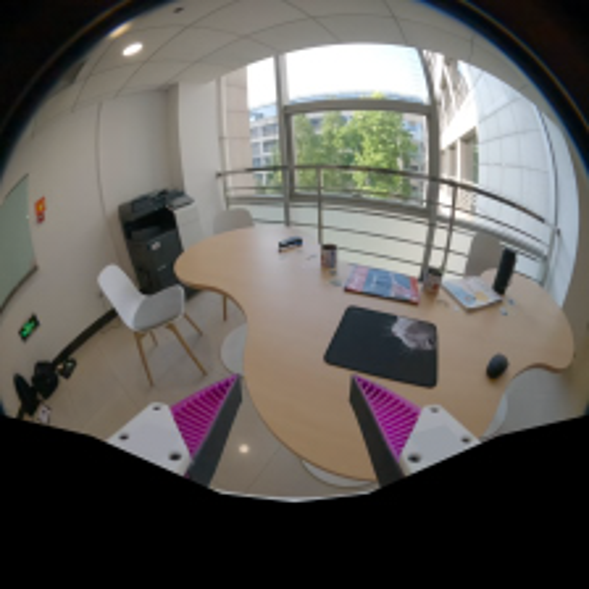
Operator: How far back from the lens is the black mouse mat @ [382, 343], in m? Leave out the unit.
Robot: 0.58
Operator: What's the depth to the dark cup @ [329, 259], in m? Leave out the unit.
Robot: 0.94
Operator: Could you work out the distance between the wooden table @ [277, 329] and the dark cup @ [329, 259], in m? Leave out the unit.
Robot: 0.42
